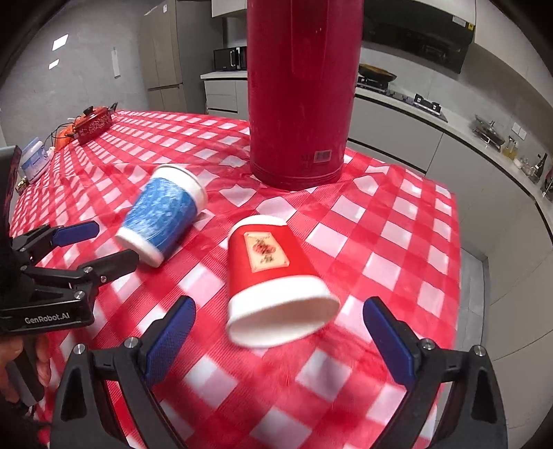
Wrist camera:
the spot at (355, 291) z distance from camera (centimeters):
17.2
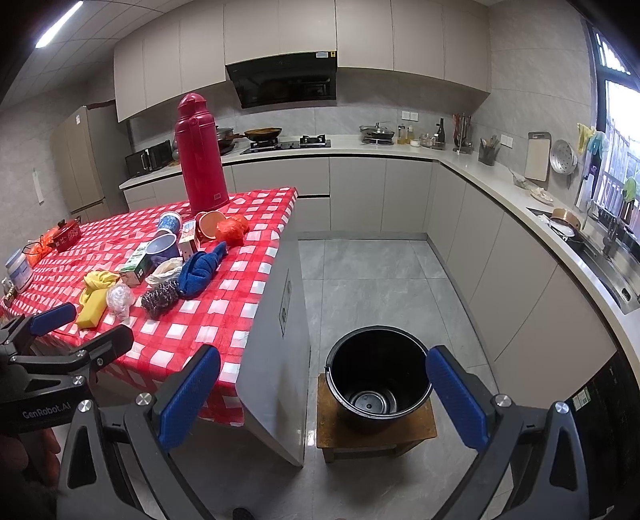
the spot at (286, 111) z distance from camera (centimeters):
190.0
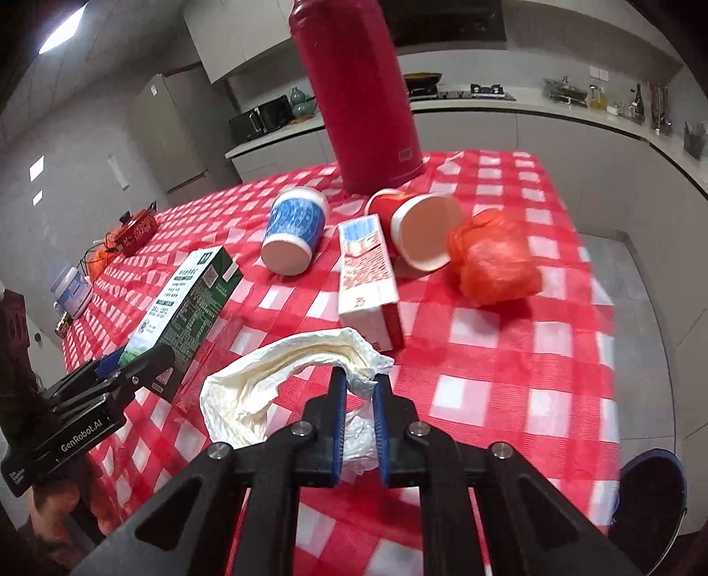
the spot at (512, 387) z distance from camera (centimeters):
14.9
